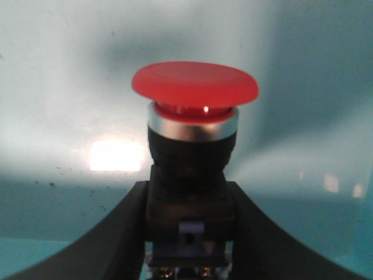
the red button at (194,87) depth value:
0.085 meters.
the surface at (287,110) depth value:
0.141 meters.
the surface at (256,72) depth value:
0.136 meters.
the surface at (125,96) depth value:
0.143 meters.
